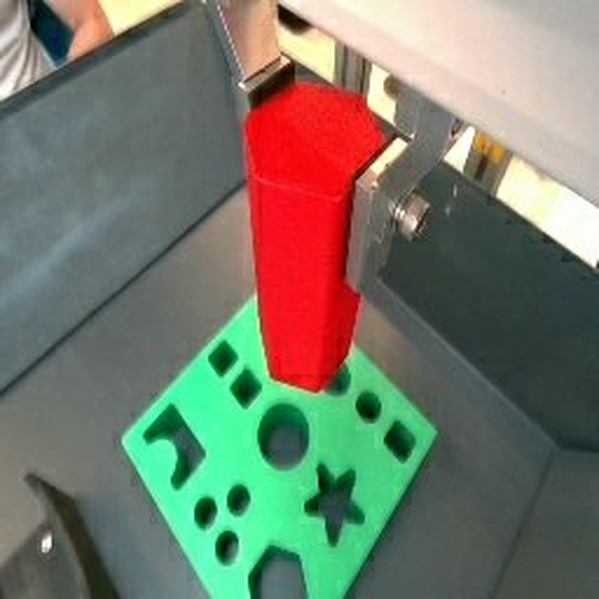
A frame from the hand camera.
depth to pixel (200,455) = 40 centimeters
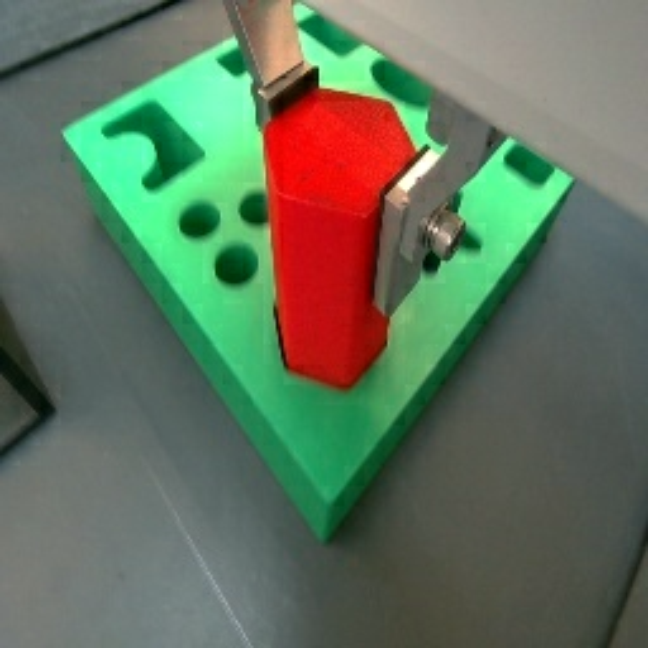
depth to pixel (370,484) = 20 centimeters
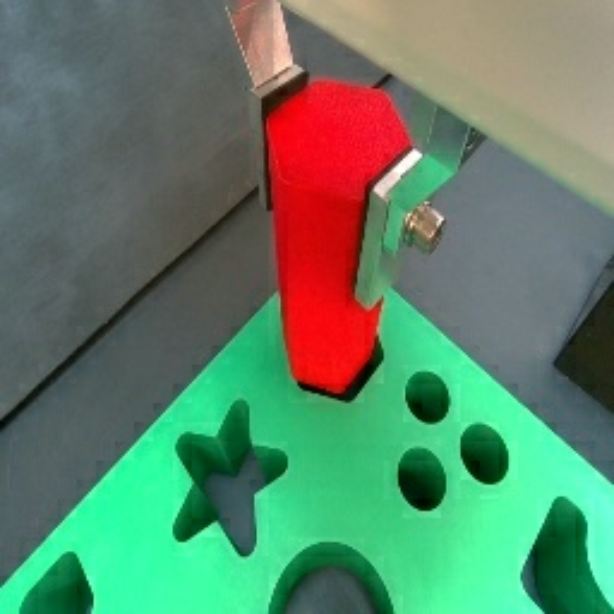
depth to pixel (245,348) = 21 centimeters
